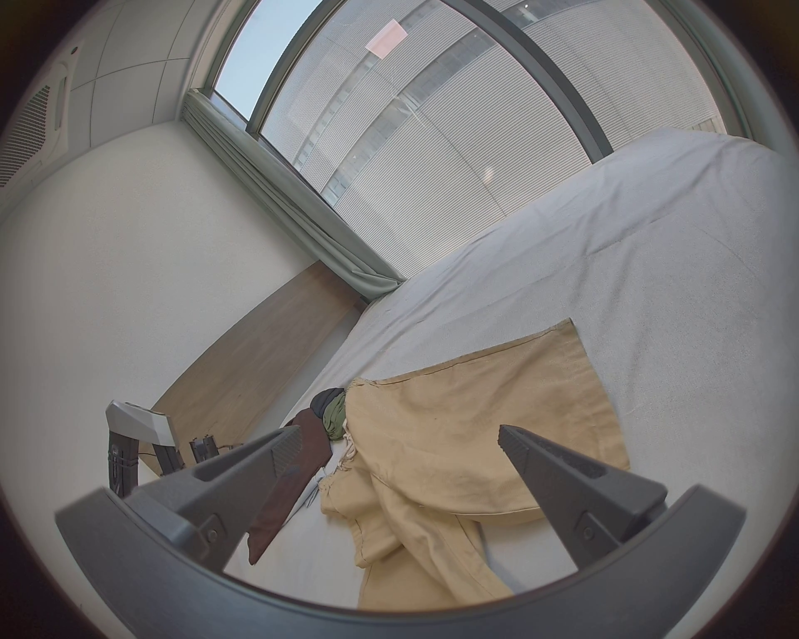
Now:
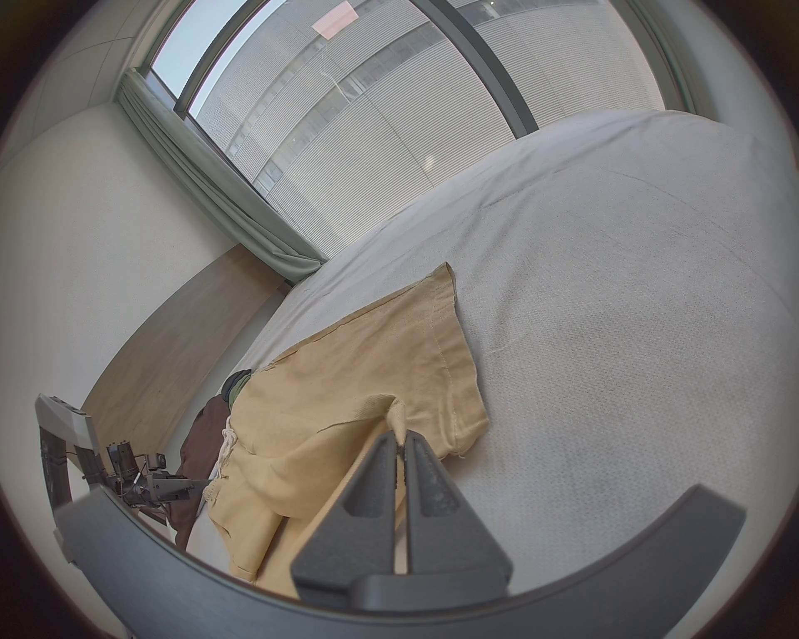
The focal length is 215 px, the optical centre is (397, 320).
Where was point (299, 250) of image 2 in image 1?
[376, 269]
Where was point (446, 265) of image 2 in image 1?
[570, 320]
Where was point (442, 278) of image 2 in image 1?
[568, 334]
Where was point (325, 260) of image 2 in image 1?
[402, 280]
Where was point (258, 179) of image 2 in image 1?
[335, 200]
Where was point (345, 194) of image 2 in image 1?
[422, 216]
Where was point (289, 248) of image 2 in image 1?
[367, 267]
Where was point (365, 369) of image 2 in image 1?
[508, 418]
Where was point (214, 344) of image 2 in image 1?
[295, 355]
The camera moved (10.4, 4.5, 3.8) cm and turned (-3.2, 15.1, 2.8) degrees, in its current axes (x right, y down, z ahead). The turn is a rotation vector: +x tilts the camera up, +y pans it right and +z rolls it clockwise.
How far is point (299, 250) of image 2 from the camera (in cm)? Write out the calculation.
Match in image 1: (376, 269)
Lens distortion: too large to triangulate
Depth ≈ 118.4 cm
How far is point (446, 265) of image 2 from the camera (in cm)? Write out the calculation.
Match in image 1: (570, 320)
Lens distortion: too large to triangulate
Depth ≈ 26.4 cm
